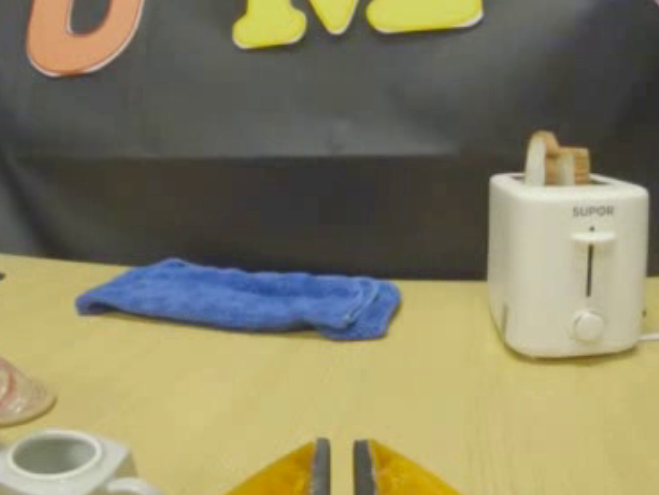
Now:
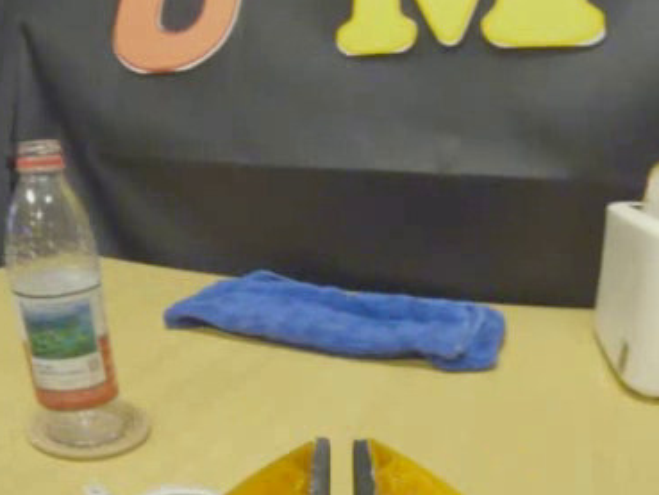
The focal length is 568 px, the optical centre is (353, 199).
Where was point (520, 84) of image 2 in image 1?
[406, 67]
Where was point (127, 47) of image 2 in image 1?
[39, 51]
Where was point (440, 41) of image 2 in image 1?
[328, 31]
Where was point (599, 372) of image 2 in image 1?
[487, 338]
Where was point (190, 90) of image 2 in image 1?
[98, 89]
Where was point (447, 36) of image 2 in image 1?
[334, 25]
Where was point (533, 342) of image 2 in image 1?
[425, 312]
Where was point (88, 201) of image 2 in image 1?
[8, 201]
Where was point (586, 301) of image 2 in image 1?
[479, 272]
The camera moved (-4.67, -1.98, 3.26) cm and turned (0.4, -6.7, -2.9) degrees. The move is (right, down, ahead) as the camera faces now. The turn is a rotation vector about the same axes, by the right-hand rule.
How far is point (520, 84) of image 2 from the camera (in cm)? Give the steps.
In image 1: (406, 67)
Lens distortion: too large to triangulate
Estimated depth ≈ 63.9 cm
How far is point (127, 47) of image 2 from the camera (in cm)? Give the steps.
In image 1: (39, 51)
Lens distortion: too large to triangulate
Estimated depth ≈ 94.5 cm
